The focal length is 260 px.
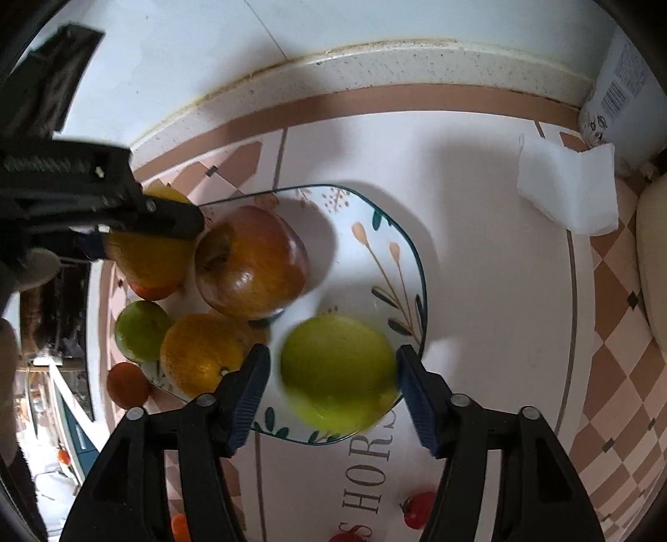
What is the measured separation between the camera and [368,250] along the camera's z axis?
150mm

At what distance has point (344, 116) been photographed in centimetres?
18.8

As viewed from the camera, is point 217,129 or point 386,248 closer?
point 386,248

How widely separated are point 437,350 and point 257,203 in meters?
0.153

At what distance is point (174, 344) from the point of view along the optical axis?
0.131 metres

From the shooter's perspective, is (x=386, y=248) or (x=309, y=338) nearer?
(x=309, y=338)

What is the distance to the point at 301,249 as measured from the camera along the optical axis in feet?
0.440

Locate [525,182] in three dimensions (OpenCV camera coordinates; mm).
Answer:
(131, -68, 128)

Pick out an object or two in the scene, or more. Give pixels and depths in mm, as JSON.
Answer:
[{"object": "plate", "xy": [411, 250], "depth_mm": 127}, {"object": "green apple", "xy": [338, 371], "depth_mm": 100}, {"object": "red apple", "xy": [250, 262], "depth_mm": 116}]

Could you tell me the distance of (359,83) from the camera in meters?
0.179

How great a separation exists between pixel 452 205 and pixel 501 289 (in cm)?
6.3

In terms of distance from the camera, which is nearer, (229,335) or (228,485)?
(229,335)

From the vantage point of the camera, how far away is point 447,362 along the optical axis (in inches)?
5.54

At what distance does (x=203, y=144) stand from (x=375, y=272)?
252 mm

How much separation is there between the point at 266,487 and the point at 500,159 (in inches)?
12.67

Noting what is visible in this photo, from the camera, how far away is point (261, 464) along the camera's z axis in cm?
16.9

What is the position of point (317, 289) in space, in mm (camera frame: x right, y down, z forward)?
(-9, 4, 164)

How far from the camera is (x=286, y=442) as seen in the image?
16.5 cm
